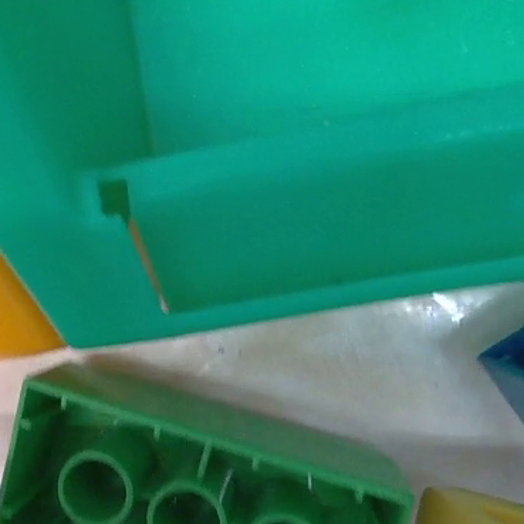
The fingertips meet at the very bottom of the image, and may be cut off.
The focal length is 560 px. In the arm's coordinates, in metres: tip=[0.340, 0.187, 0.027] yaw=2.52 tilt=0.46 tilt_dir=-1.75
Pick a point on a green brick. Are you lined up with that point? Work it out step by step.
Green brick: at (198, 513)
Going straight down, the gripper lands at: (191, 510)
Offset right in the picture ≈ -0.001 m
Offset up in the picture ≈ -0.004 m
Picture right, in the arm's axes = (cos(yaw), sin(yaw)) = (cos(2.52), sin(2.52)) = (-0.813, 0.582)
Picture up, in the arm's axes = (-sin(yaw), cos(yaw)) = (-0.582, -0.813)
Move = offset right × picture right + offset up × picture up = -0.001 × (-0.813, 0.582) + (-0.004) × (-0.582, -0.813) = (0.003, 0.003) m
New position = tip + move = (0.340, 0.187) + (0.003, 0.003) = (0.343, 0.190) m
Distance to move = √(0.003² + 0.003²) = 0.004 m
Lined up (within 0.02 m)? 0.004 < 0.02, so yes
